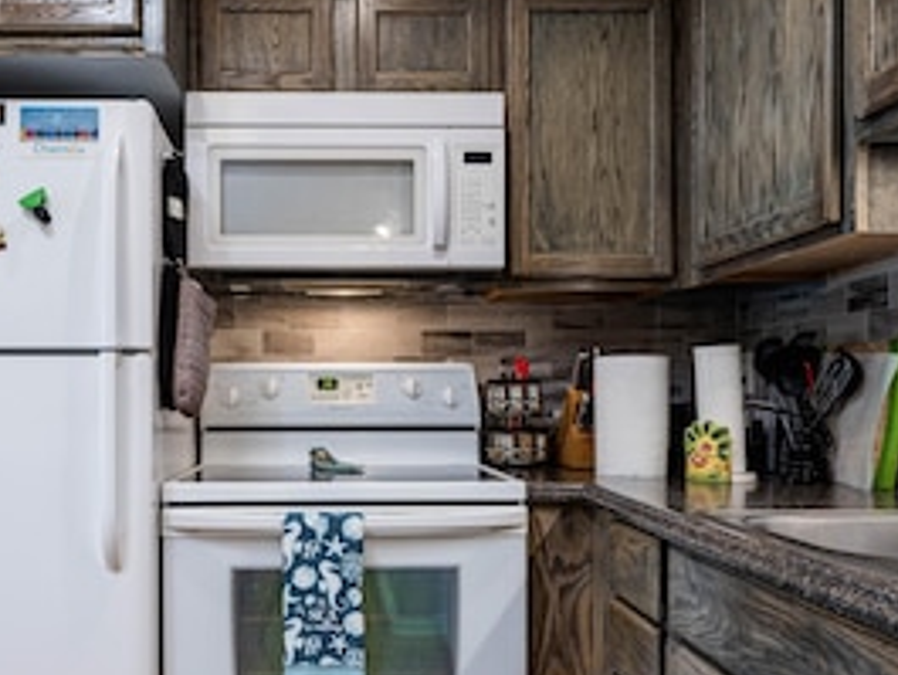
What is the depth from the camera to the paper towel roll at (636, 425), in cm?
244.1
